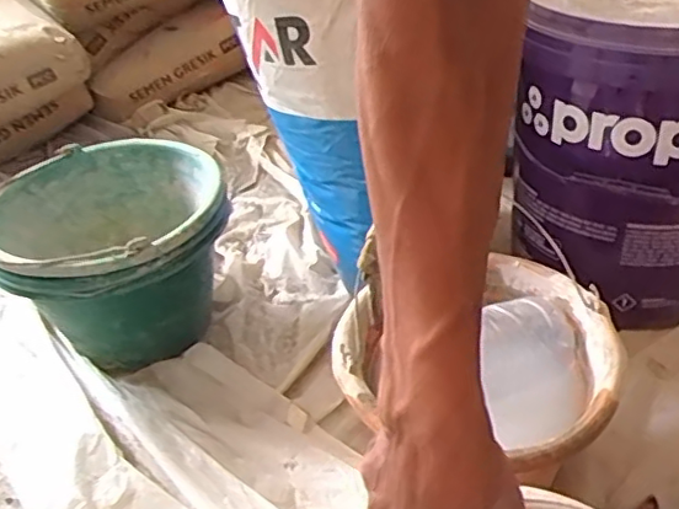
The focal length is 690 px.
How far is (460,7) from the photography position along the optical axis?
0.895 ft

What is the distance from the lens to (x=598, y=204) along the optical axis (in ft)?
2.478

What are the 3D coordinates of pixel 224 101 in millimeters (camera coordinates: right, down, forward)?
(-243, -325, 1484)

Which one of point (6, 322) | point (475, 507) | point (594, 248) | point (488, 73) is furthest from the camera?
point (6, 322)

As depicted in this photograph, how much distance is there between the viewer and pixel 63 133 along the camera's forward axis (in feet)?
4.456

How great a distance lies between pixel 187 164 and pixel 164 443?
348 millimetres

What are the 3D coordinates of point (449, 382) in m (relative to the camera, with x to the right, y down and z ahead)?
(0.048, 0.057, 0.303)

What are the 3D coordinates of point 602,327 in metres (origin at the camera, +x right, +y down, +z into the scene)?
(0.231, 0.064, 0.599)

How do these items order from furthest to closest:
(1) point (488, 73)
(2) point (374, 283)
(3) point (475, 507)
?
(2) point (374, 283)
(3) point (475, 507)
(1) point (488, 73)

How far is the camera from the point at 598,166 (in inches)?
27.67

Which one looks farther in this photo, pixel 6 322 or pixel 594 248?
pixel 6 322

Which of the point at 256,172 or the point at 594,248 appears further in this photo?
the point at 256,172

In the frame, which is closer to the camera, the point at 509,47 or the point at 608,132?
the point at 509,47

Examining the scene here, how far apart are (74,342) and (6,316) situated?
0.184 m

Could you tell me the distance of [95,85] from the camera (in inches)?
53.70

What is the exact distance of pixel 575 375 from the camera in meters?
0.629

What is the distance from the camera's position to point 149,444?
2.368 feet

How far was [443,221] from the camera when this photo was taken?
29.3 centimetres

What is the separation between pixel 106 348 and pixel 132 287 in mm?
142

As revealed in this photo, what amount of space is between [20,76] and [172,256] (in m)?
0.674

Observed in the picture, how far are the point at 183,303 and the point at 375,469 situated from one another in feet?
1.645

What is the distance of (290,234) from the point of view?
102.8cm

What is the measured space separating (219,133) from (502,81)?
108.7 cm
